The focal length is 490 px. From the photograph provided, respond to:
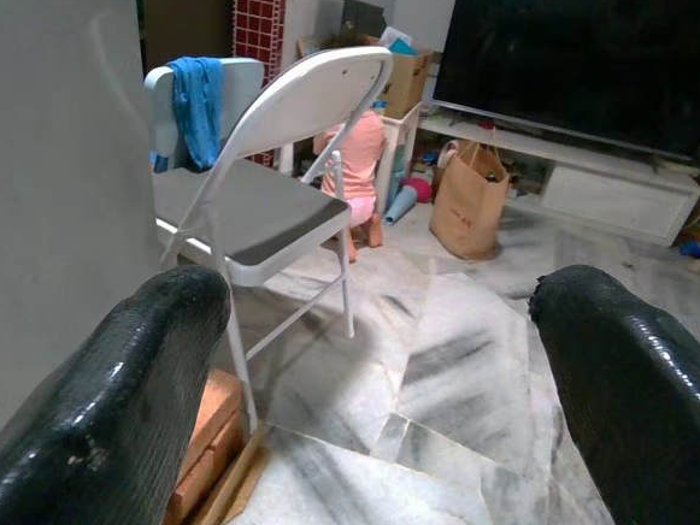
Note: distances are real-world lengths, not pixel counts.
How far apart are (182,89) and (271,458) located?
29.66 inches

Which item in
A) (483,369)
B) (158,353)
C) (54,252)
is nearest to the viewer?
(158,353)

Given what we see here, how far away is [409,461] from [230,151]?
697mm

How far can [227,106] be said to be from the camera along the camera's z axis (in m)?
1.111

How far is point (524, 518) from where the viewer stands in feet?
3.014

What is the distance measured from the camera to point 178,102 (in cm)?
98.0

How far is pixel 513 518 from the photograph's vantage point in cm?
91.5

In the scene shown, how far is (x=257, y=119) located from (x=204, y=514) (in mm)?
644

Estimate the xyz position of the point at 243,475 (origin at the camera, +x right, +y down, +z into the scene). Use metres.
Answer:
(-0.196, 0.393, 0.896)

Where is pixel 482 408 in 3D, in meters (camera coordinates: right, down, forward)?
(0.305, 0.337, 1.128)

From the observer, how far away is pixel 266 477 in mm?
917

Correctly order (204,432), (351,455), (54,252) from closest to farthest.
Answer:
(54,252) → (204,432) → (351,455)

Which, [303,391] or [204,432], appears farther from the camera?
[303,391]

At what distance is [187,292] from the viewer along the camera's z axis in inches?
3.31

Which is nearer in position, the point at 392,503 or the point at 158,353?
the point at 158,353

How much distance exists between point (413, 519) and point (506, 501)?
0.634ft

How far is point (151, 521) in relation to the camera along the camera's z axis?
0.238ft

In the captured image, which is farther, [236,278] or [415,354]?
[415,354]

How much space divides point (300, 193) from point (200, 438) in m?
0.535

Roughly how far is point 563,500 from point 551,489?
27 millimetres

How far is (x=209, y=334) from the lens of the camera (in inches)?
3.64

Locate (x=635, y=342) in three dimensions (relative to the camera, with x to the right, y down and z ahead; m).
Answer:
(0.042, 0.012, 0.072)

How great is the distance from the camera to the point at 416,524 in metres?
0.883
